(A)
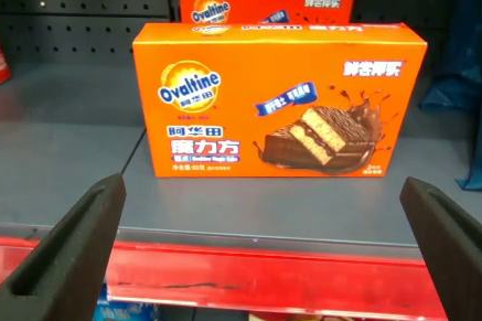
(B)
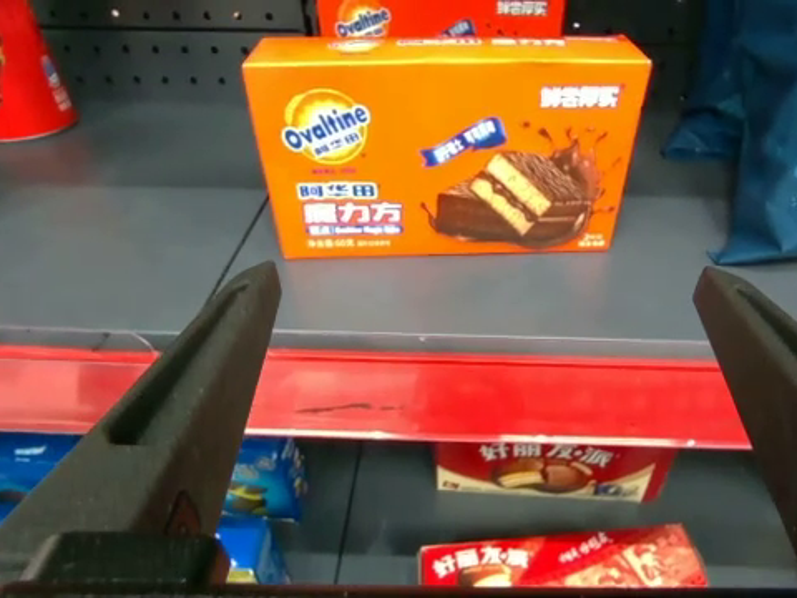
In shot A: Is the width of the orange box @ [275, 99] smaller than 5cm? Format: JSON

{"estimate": false}

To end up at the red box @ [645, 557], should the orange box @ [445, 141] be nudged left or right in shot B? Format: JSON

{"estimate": "right"}

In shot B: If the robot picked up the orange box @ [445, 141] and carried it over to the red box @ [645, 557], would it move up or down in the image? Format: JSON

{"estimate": "down"}

